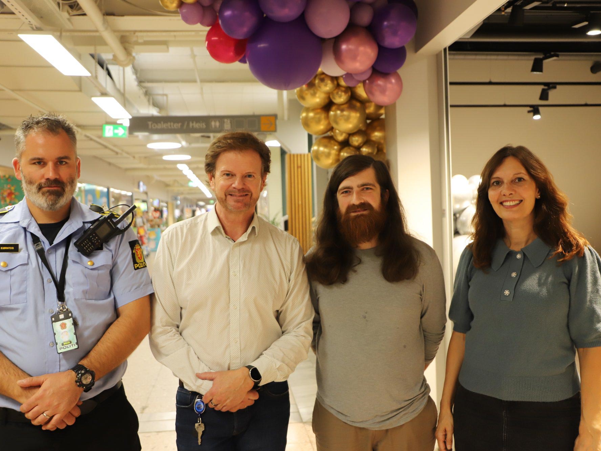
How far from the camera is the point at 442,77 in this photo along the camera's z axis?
3190 millimetres

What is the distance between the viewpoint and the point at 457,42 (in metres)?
6.27

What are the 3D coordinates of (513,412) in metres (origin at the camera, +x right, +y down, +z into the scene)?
(0.74, 0.65, 1.58)

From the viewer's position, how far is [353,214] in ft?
5.87

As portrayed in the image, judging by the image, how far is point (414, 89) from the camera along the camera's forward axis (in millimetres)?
3203

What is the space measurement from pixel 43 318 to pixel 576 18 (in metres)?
7.13

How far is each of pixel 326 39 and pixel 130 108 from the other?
696cm

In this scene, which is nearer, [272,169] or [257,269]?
[257,269]

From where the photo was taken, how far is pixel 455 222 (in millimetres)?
4585

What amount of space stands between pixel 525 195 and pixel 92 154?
12695 millimetres

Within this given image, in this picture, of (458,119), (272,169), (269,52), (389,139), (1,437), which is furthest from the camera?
(272,169)

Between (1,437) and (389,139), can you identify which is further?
(389,139)

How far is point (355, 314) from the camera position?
1694mm

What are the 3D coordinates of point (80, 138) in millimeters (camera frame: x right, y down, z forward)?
(-4880, -1932, 9904)

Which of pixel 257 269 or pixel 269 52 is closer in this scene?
pixel 257 269

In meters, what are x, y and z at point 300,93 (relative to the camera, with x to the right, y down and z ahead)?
(0.00, -1.05, 3.59)

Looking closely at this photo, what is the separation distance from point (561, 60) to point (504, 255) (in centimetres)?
697

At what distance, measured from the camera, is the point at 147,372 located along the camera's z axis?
4.89 meters

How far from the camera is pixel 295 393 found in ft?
14.0

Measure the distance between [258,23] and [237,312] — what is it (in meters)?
1.82

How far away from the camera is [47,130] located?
5.39 ft

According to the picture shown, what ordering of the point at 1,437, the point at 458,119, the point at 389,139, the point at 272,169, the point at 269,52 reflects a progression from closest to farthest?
the point at 1,437 < the point at 269,52 < the point at 389,139 < the point at 458,119 < the point at 272,169

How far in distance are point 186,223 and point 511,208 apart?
123 cm
